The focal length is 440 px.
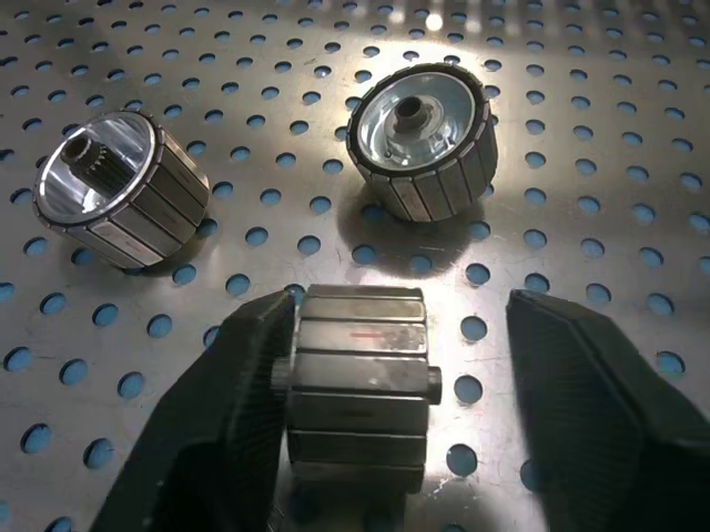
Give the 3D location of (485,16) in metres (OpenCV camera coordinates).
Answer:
(0.052, -0.101, 0.171)

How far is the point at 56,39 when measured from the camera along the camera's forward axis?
0.177 m

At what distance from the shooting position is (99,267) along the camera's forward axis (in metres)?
0.121

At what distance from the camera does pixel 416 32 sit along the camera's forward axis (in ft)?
0.556

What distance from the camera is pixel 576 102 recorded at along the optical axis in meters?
0.145

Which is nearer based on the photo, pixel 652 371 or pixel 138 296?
pixel 652 371

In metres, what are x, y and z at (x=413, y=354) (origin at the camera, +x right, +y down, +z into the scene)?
(0.011, 0.016, 0.079)

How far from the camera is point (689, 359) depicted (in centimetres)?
9.7

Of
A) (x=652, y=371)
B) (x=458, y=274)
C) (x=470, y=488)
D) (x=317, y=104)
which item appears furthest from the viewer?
(x=317, y=104)

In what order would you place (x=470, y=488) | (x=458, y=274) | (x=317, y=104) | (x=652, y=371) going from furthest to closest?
(x=317, y=104) → (x=458, y=274) → (x=470, y=488) → (x=652, y=371)

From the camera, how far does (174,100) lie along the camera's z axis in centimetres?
15.4

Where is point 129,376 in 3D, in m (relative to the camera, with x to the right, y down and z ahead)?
(-0.055, 0.026, 0.104)

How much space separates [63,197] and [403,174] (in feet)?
0.282

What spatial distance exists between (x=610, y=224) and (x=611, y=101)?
2.06 inches

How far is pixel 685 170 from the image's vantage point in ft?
0.420

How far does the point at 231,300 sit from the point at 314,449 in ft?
0.163

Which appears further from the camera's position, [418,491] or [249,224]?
[249,224]

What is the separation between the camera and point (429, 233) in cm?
12.1

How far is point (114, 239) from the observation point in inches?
4.13

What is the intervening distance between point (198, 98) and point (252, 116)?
0.077 ft

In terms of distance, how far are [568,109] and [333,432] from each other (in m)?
0.129

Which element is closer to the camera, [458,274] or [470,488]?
[470,488]

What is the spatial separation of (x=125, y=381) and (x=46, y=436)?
20 millimetres
